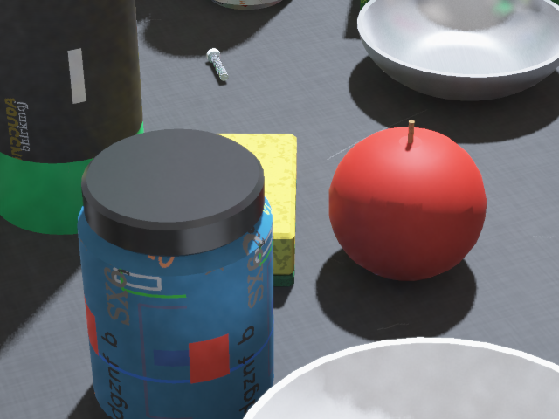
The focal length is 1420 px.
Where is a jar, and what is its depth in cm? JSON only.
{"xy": [177, 277], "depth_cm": 50.6}
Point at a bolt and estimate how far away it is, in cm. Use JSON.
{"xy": [217, 64], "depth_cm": 80.1}
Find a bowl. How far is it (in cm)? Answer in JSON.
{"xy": [463, 44], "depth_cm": 82.4}
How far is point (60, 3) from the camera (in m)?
0.608
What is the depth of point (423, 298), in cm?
63.2
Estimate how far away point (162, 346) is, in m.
0.524
